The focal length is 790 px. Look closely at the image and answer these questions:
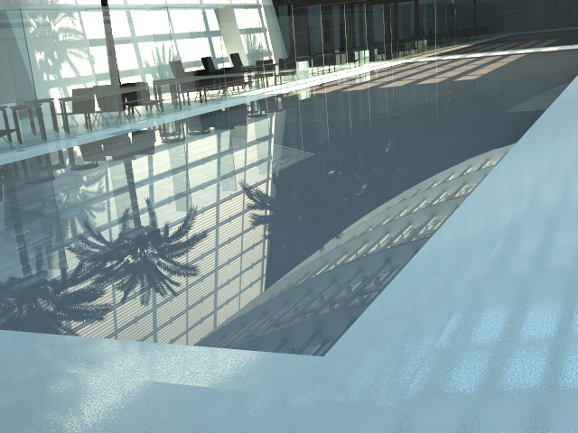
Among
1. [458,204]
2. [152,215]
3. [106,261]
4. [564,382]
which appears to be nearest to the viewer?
[564,382]

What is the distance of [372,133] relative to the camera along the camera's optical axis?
13.4 meters

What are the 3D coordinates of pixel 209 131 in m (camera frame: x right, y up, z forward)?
(-1.63, 1.71, 16.30)

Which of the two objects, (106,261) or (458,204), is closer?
(106,261)

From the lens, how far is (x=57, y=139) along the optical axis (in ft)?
55.5

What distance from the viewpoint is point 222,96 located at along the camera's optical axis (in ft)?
78.4

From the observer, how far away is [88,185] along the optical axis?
35.4 ft

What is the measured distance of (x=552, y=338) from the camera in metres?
4.07

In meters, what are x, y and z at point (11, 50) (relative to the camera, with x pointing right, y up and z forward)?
(-5.43, 3.22, 15.72)

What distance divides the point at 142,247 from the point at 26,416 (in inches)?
135

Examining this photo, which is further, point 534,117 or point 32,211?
point 534,117

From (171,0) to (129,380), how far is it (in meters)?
32.0

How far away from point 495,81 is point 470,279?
1766 cm

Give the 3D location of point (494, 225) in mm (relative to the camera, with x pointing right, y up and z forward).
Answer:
(1678, -87, 6565)

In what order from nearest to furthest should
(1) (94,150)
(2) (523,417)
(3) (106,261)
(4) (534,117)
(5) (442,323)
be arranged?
(2) (523,417) → (5) (442,323) → (3) (106,261) → (4) (534,117) → (1) (94,150)

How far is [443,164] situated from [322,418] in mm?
6840

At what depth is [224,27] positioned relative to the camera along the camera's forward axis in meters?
24.0

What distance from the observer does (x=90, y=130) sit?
18.0 metres

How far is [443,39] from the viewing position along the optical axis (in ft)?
129

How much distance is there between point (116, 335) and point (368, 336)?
1.56 metres

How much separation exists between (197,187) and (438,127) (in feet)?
17.0

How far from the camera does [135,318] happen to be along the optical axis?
507 centimetres

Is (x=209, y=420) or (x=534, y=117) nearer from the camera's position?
(x=209, y=420)
